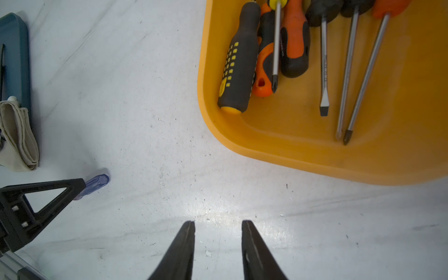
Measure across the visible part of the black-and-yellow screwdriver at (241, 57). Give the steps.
True span ≈ 2.7 cm
Opposite edges: (226, 54), (256, 60)
Span in pixels = √((256 - 226)² + (60 - 54)²) = 31 px
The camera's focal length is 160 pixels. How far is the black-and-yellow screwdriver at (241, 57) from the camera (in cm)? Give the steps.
Distance = focal length × true span / span in pixels = 160 × 2.7 / 31 = 13.9 cm
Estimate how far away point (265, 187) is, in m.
0.172
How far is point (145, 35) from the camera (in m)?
0.223
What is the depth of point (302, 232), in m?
0.161
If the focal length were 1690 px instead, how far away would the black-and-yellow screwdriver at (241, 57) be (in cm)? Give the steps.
Distance = focal length × true span / span in pixels = 1690 × 2.7 / 31 = 147.2 cm
